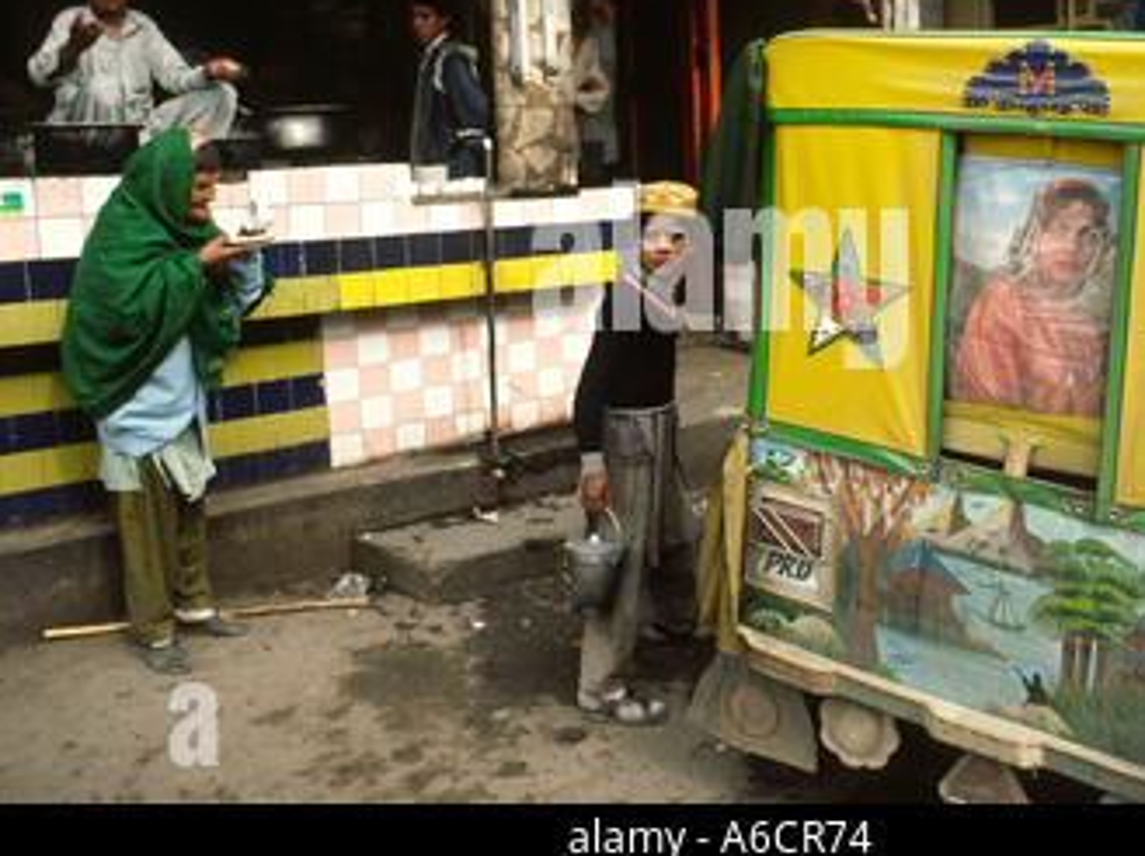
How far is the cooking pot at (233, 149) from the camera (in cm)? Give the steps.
Endpoints: (215, 147), (263, 147)
Real span ≈ 21.8 cm
Span in the image = 263 - 215 = 48 px
Focal length ≈ 1140 px
Distance from the camera = focal length · real span / span in the image = 1140 · 21.8 / 48 = 517.8 cm
